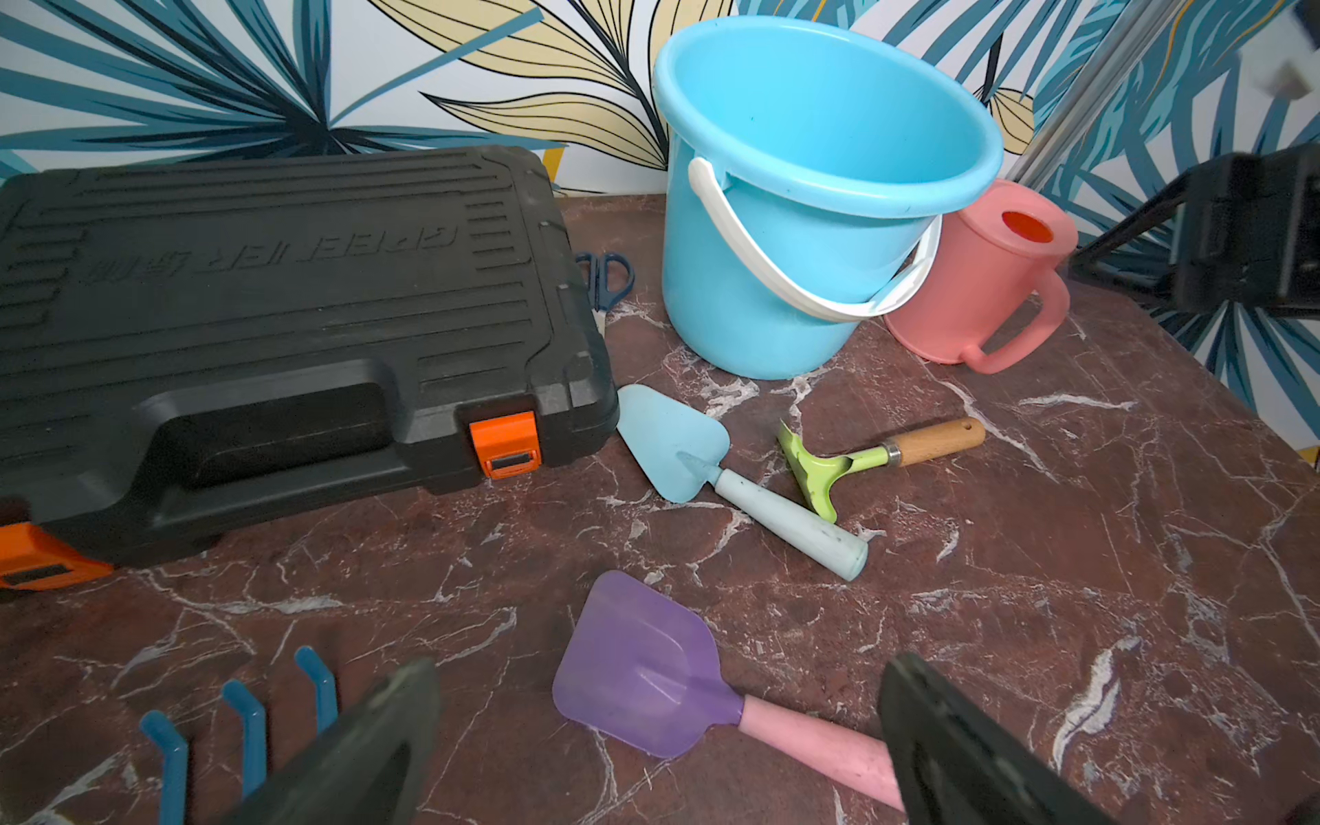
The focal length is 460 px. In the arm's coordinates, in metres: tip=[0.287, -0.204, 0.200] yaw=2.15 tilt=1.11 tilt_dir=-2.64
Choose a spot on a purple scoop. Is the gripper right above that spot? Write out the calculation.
Purple scoop: at (639, 683)
Spot straight below the gripper: (602, 734)
Gap right in the image ≈ 0.020 m
Gap up in the image ≈ 0.023 m
Image right, in the arm's axes = (cos(yaw), sin(yaw)) = (cos(2.15), sin(2.15)) = (-0.547, 0.837)
Image up, in the arm's axes = (-sin(yaw), cos(yaw)) = (-0.837, -0.547)
Move = gap right × image right + gap up × image up = 0.020 × (-0.547, 0.837) + 0.023 × (-0.837, -0.547) = (-0.030, 0.004) m
New position = tip + move = (0.287, -0.204) + (-0.030, 0.004) = (0.257, -0.200) m
Length of the move = √((-0.030)² + 0.004²) = 0.030 m
Lined up (within 0.02 m)? 0.030 ≥ 0.02, so no
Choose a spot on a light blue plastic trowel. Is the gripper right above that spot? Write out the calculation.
Light blue plastic trowel: at (676, 439)
Spot straight below the gripper: (602, 734)
Gap right in the image ≈ 0.043 m
Gap up in the image ≈ 0.175 m
Image right, in the arm's axes = (cos(yaw), sin(yaw)) = (cos(2.15), sin(2.15)) = (-0.547, 0.837)
Image up, in the arm's axes = (-sin(yaw), cos(yaw)) = (-0.837, -0.547)
Move = gap right × image right + gap up × image up = 0.043 × (-0.547, 0.837) + 0.175 × (-0.837, -0.547) = (-0.170, -0.060) m
New position = tip + move = (0.287, -0.204) + (-0.170, -0.060) = (0.117, -0.264) m
Length of the move = √((-0.170)² + (-0.060)²) = 0.180 m
Lined up (within 0.02 m)? 0.180 ≥ 0.02, so no
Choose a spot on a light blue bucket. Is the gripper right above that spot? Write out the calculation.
Light blue bucket: at (832, 144)
Spot straight below the gripper: (602, 734)
Gap right in the image ≈ 0.155 m
Gap up in the image ≈ 0.379 m
Image right, in the arm's axes = (cos(yaw), sin(yaw)) = (cos(2.15), sin(2.15)) = (-0.547, 0.837)
Image up, in the arm's axes = (-sin(yaw), cos(yaw)) = (-0.837, -0.547)
Move = gap right × image right + gap up × image up = 0.155 × (-0.547, 0.837) + 0.379 × (-0.837, -0.547) = (-0.402, -0.078) m
New position = tip + move = (0.287, -0.204) + (-0.402, -0.078) = (-0.115, -0.282) m
Length of the move = √((-0.402)² + (-0.078)²) = 0.409 m
Lined up (within 0.02 m)? 0.409 ≥ 0.02, so no
